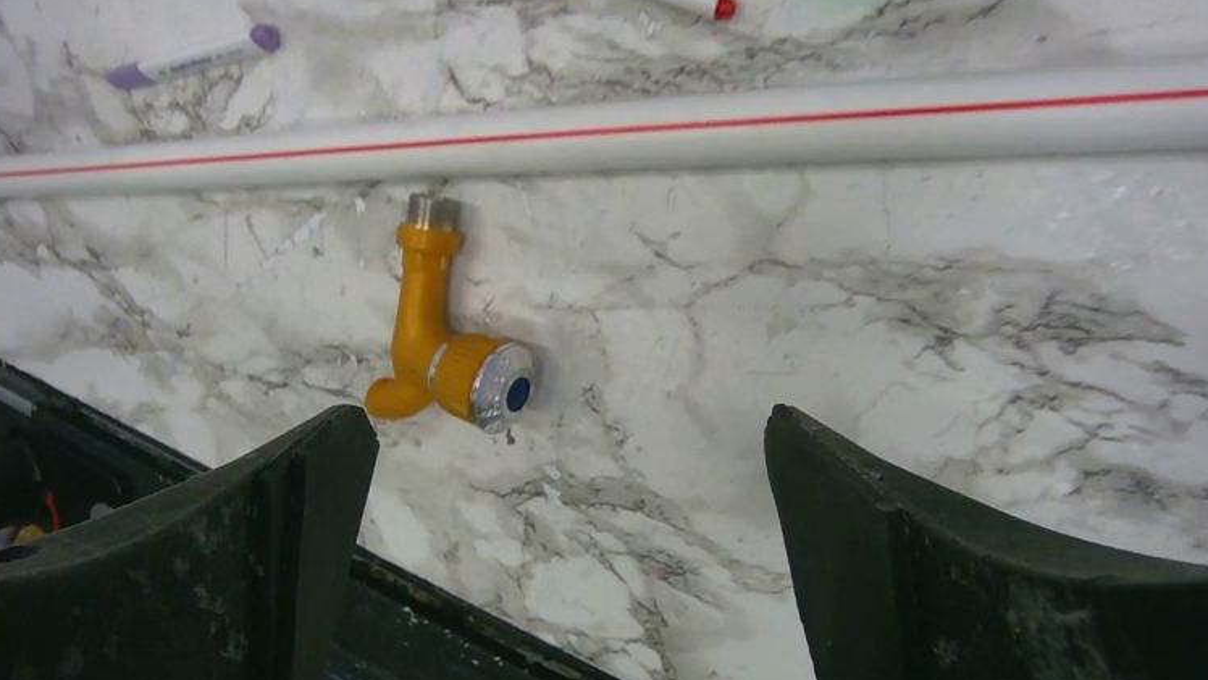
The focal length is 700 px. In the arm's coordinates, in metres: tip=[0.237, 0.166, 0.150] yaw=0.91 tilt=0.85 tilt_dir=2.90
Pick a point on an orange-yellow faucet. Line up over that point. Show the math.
Orange-yellow faucet: at (465, 372)
Where the gripper would land: (726, 341)
Offset right in the picture: about -0.096 m
Offset up in the picture: about -0.011 m
Picture right, in the arm's axes = (cos(yaw), sin(yaw)) = (cos(0.91), sin(0.91)) = (0.614, 0.790)
Picture up, in the arm's axes = (-sin(yaw), cos(yaw)) = (-0.790, 0.614)
Move = offset right * picture right + offset up * picture up = -0.096 * (0.614, 0.790) + (-0.011) * (-0.790, 0.614) = (-0.050, -0.083) m
Target = tip + move = (0.237, 0.166) + (-0.050, -0.083) = (0.187, 0.083) m
Distance to move = sqrt((-0.050)^2 + (-0.083)^2) = 0.097 m
Lined up already (within 0.02 m)? 0.097 >= 0.02, so no
